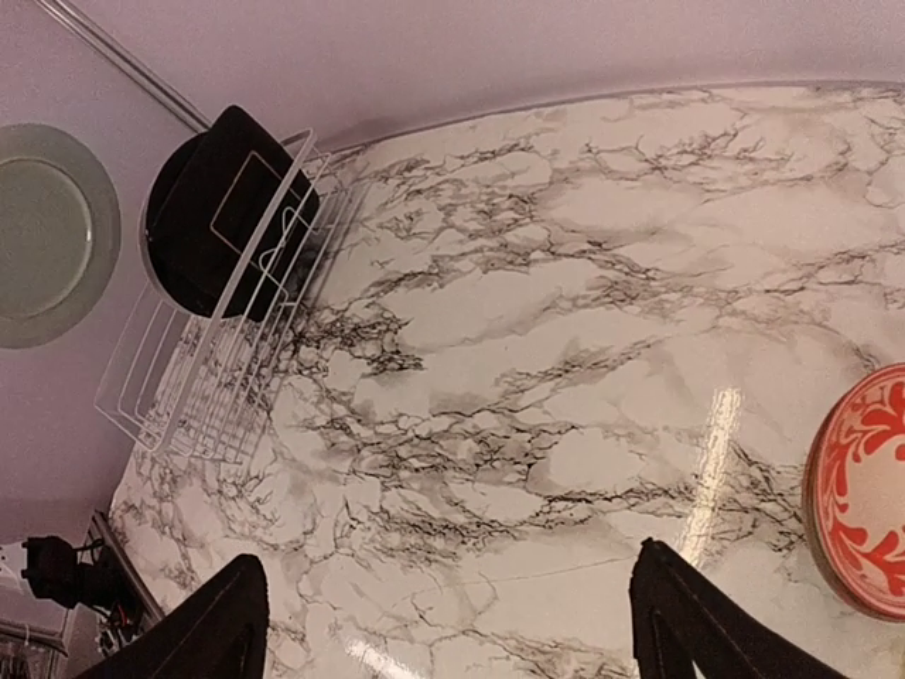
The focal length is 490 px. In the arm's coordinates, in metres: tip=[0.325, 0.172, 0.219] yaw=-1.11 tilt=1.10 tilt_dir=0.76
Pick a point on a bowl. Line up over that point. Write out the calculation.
Bowl: pixel (853, 488)
Going straight down, the gripper lands at: (630, 586)
Gap right in the image ≈ 0.133 m
Gap up in the image ≈ 0.020 m
Image right, in the arm's axes = (cos(yaw), sin(yaw)) = (cos(-1.11), sin(-1.11)) = (0.445, -0.896)
Image up, in the arm's axes = (-sin(yaw), cos(yaw)) = (0.896, 0.445)
Move = gap right * image right + gap up * image up = 0.133 * (0.445, -0.896) + 0.020 * (0.896, 0.445) = (0.077, -0.110) m
Goal = tip + move = (0.325, 0.172) + (0.077, -0.110) = (0.402, 0.062) m
Distance to move = sqrt(0.077^2 + (-0.110)^2) = 0.134 m
Lined up before moving (within 0.02 m)? 0.134 >= 0.02, so no
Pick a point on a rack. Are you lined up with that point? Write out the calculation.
Rack: pixel (190, 385)
Going straight down, the gripper lands at: (630, 586)
Gap right in the image ≈ -0.355 m
Gap up in the image ≈ 0.189 m
Image right, in the arm's axes = (cos(yaw), sin(yaw)) = (cos(-1.11), sin(-1.11)) = (0.445, -0.896)
Image up, in the arm's axes = (-sin(yaw), cos(yaw)) = (0.896, 0.445)
Move = gap right * image right + gap up * image up = -0.355 * (0.445, -0.896) + 0.189 * (0.896, 0.445) = (0.011, 0.402) m
Goal = tip + move = (0.325, 0.172) + (0.011, 0.402) = (0.336, 0.574) m
Distance to move = sqrt(0.011^2 + 0.402^2) = 0.402 m
Lined up (within 0.02 m)? 0.402 >= 0.02, so no
